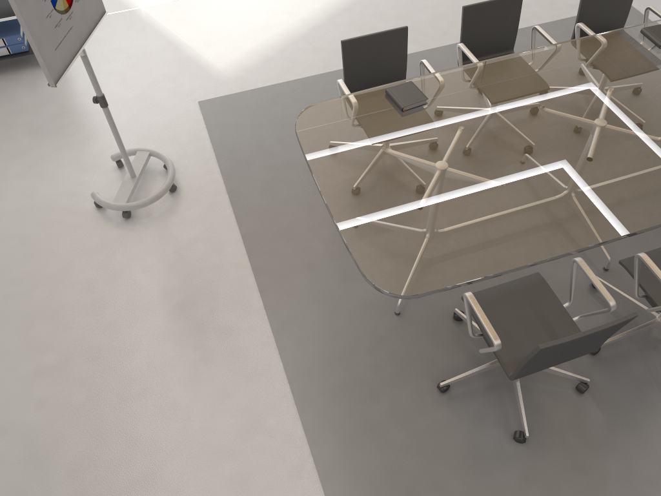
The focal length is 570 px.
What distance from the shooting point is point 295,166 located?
12.5 ft

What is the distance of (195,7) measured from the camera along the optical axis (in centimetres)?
511

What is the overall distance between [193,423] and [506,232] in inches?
67.6

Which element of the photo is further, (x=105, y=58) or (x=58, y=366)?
(x=105, y=58)

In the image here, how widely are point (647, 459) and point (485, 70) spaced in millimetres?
2140

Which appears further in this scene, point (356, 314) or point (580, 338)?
point (356, 314)

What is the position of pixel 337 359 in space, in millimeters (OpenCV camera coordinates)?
(35, 573, 2947)

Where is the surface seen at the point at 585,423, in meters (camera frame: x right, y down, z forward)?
(1.21, 0.83, 2.71)

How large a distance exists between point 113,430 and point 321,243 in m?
1.50

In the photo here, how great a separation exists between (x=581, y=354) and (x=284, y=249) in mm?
1712

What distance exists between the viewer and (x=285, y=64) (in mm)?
4551

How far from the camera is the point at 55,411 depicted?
9.23 ft

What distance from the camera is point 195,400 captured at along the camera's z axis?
283cm

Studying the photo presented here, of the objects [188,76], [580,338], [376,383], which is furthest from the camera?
[188,76]

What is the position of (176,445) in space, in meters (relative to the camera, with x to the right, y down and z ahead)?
(-0.73, 0.93, 2.70)

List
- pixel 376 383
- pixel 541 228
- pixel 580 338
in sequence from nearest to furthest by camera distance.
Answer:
pixel 580 338 < pixel 541 228 < pixel 376 383

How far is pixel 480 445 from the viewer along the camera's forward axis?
266 centimetres

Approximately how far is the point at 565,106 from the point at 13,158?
3556mm

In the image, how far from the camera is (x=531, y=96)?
10.1 feet

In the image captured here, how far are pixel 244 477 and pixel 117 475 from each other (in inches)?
22.9

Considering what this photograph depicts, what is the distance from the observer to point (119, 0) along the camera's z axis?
16.5ft

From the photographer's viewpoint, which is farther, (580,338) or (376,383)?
(376,383)

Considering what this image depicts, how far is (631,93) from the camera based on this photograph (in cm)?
309
